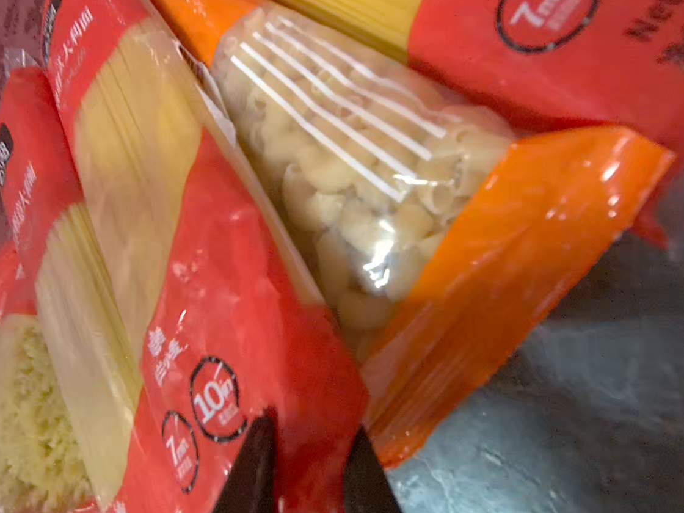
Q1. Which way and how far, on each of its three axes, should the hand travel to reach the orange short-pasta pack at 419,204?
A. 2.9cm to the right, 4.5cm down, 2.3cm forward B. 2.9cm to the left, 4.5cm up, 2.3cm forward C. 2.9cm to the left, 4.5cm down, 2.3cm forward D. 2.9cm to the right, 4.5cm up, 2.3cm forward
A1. D. 2.9cm to the right, 4.5cm up, 2.3cm forward

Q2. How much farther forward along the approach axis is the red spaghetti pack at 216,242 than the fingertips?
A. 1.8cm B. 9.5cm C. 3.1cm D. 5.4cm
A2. C. 3.1cm

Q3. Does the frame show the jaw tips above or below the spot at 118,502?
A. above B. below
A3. A. above

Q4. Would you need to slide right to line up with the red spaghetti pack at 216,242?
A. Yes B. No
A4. B. No

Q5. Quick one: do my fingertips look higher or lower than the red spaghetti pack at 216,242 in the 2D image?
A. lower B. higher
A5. A. lower

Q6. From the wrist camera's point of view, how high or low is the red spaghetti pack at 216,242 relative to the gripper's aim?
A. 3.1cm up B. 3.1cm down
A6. A. 3.1cm up

